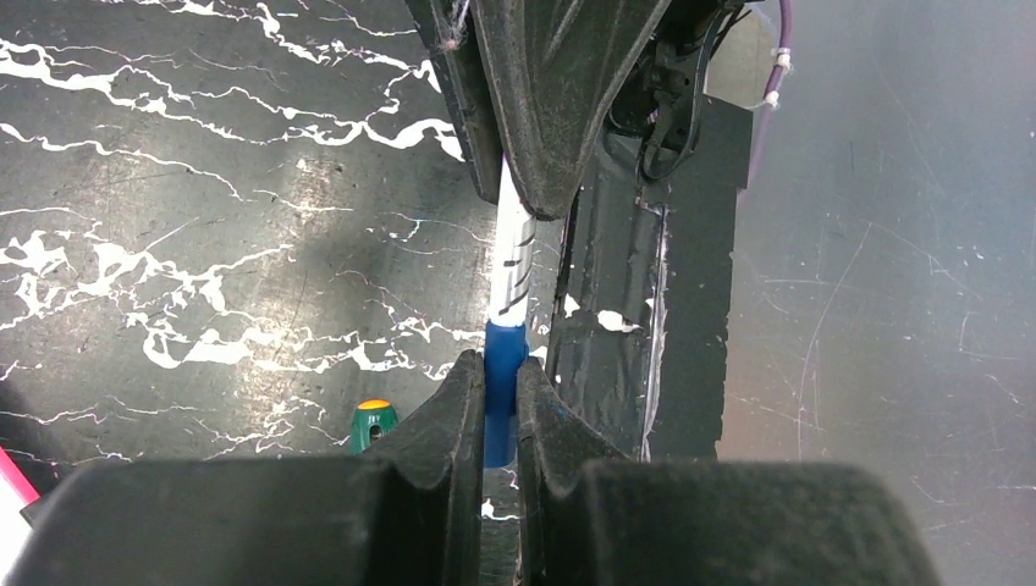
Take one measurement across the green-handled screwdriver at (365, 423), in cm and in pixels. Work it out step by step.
Real size ≈ 2.6 cm
Edges: (349, 437), (390, 404)
Size in the image = √((390 − 349)² + (437 − 404)²) = 53 px
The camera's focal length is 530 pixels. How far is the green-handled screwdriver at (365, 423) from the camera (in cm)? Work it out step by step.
Depth = focal length × real size / size in the image = 530 × 2.6 / 53 = 26.0 cm
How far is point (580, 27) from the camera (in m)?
0.114
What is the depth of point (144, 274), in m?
0.274
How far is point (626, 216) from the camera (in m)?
0.354
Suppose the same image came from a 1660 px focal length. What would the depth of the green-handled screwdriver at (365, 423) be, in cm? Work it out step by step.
Depth = focal length × real size / size in the image = 1660 × 2.6 / 53 = 81.4 cm
